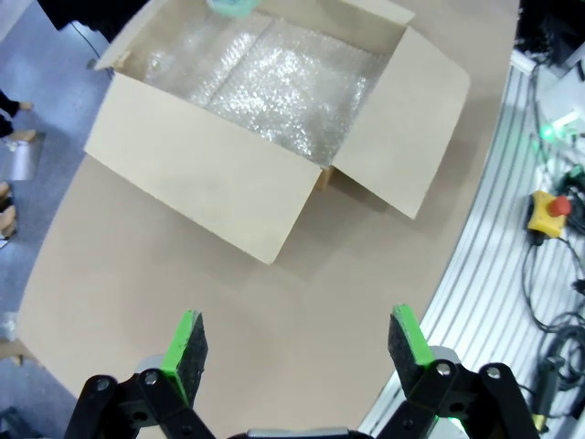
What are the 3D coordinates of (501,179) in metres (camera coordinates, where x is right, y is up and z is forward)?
(0.440, 0.094, 0.598)

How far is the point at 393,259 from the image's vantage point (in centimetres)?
44.3

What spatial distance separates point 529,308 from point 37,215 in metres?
2.11

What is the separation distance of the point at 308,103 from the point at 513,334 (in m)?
0.59

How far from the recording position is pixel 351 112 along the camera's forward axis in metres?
0.47

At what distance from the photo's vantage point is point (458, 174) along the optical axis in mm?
459

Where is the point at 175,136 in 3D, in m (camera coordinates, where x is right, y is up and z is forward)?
(-0.147, 0.110, 0.390)

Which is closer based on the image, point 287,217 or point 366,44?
point 287,217

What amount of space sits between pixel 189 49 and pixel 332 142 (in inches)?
11.80

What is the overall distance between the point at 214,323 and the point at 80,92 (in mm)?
1857

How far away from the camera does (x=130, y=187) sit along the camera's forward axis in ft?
1.56

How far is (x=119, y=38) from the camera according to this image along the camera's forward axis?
451mm

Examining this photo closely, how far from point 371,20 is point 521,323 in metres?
0.63

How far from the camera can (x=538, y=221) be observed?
1.750 ft

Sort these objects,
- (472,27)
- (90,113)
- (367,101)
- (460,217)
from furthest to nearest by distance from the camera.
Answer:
1. (90,113)
2. (472,27)
3. (460,217)
4. (367,101)

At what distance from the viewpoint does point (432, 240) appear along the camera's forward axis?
1.460 ft

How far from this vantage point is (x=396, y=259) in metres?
0.44

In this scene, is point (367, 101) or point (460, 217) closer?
point (367, 101)

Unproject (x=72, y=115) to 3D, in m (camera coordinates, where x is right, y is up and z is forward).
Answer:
(-1.271, 0.629, 1.554)

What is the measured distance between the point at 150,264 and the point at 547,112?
0.91 meters

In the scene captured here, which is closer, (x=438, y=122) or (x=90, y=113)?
(x=438, y=122)

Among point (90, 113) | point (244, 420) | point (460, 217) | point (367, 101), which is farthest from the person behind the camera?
point (90, 113)

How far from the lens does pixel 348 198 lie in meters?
0.46
